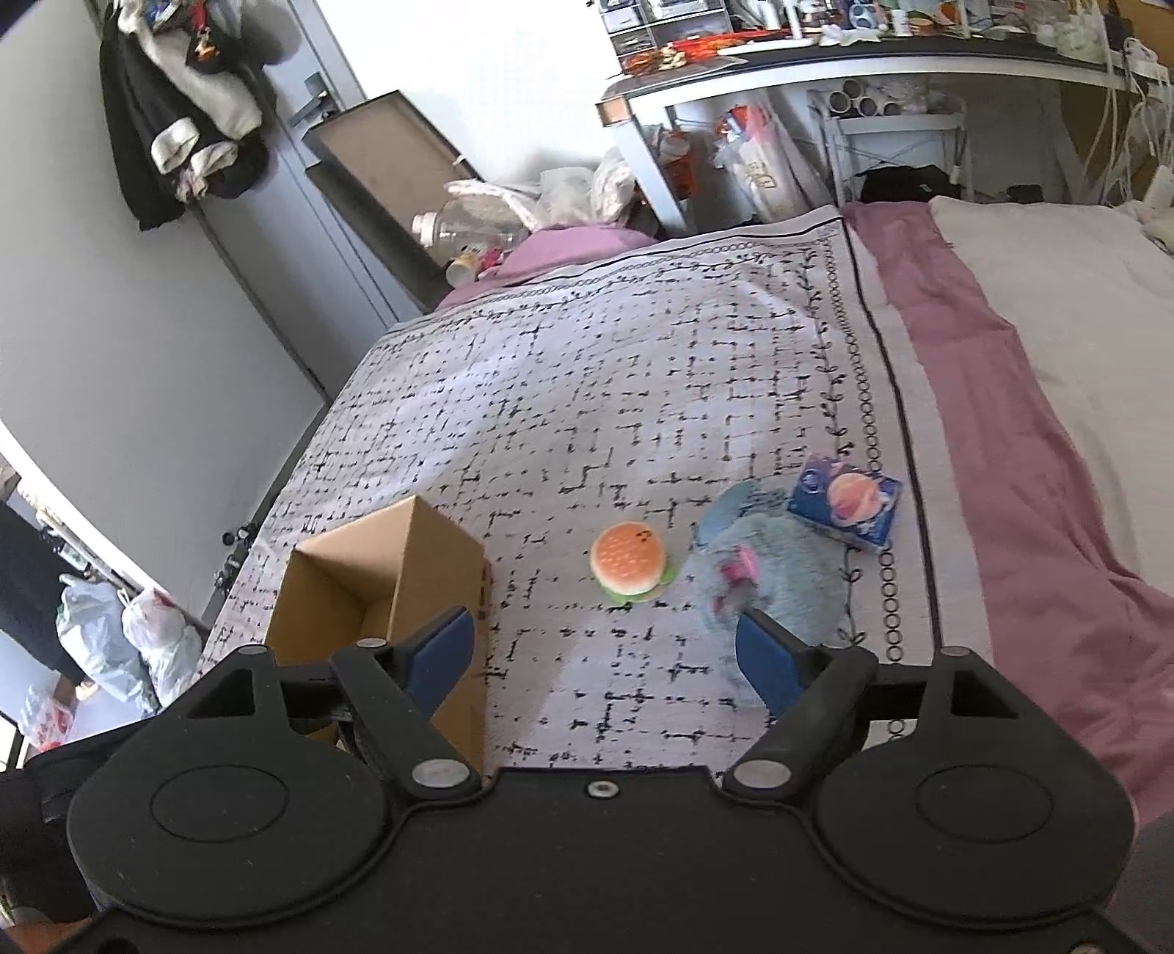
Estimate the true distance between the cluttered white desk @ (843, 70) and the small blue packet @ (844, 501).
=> 58.7 centimetres
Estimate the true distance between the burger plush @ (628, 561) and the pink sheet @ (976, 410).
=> 28.5 centimetres
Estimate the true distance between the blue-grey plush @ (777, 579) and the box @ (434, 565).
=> 21.7 centimetres
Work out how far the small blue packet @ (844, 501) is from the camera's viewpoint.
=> 33.3 centimetres
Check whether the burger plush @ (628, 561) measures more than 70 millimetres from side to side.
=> no
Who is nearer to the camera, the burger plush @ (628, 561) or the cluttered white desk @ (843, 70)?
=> the burger plush
